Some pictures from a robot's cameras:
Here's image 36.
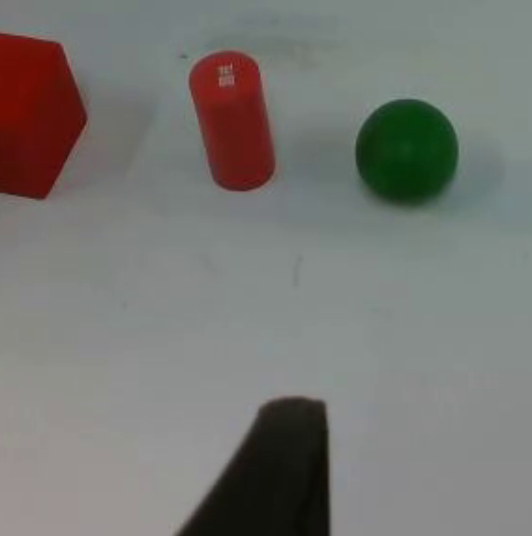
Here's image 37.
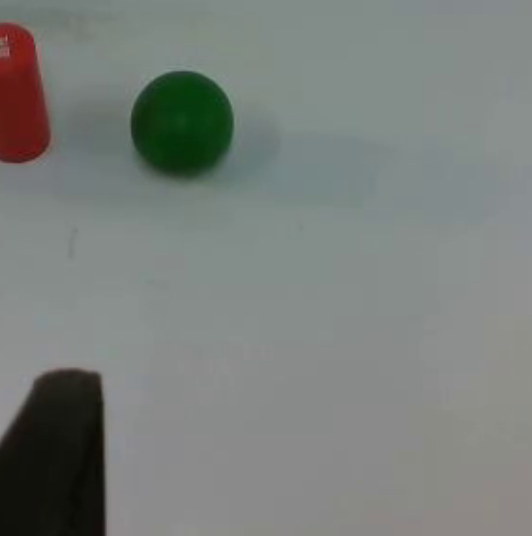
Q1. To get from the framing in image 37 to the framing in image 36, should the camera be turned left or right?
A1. Left

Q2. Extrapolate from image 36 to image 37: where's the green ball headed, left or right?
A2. Left

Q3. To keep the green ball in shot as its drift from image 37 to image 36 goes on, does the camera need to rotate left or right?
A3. Right

